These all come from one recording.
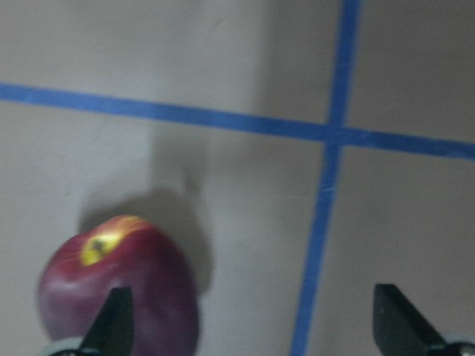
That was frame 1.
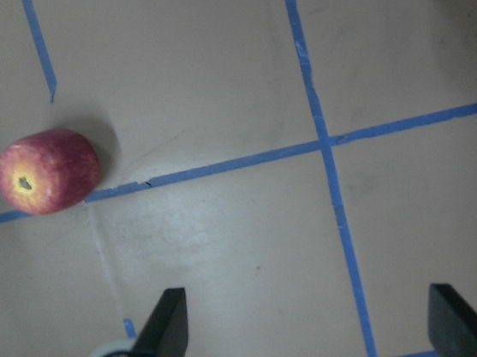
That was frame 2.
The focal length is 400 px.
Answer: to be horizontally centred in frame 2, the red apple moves right.
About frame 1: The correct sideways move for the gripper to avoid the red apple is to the right.
